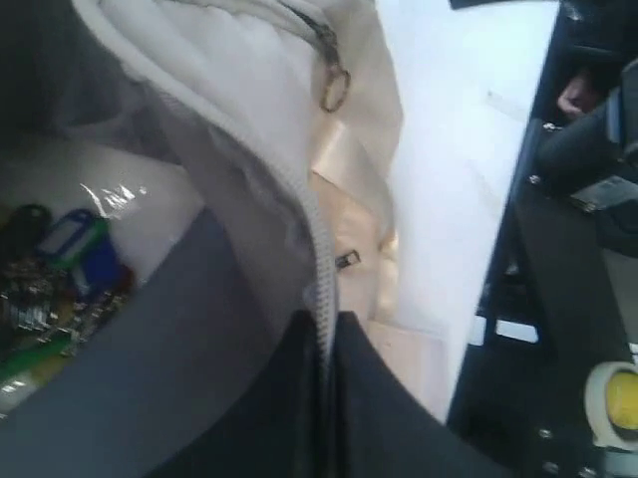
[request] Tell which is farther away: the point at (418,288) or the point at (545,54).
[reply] My answer is the point at (545,54).
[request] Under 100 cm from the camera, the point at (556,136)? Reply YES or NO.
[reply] YES.
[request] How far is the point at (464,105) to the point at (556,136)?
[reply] Somewhere around 10.2 cm.
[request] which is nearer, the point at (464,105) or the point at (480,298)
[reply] The nearer one is the point at (480,298).
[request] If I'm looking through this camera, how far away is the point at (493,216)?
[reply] The camera is 51.4 cm from the point at (493,216).
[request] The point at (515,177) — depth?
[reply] About 53.9 cm from the camera.
